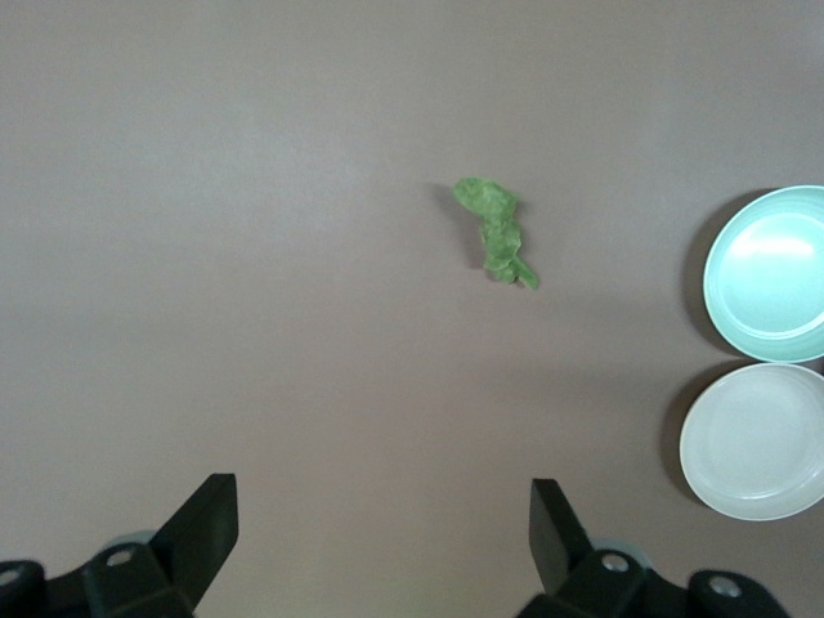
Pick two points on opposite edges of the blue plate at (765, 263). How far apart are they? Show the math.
Physical size ≈ 18.6 cm
Opposite edges: (764, 196), (764, 359)
Size in pixels = 359 − 196 = 163 px
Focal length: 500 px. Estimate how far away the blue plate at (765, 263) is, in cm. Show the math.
Distance = focal length × physical size / size in pixels = 500 × 18.6 / 163 = 57.1 cm
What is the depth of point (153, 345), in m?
0.617
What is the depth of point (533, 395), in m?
0.609
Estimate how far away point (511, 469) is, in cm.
62.4
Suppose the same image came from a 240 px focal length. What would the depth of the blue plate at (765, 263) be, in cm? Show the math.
Distance = focal length × physical size / size in pixels = 240 × 18.6 / 163 = 27.4 cm
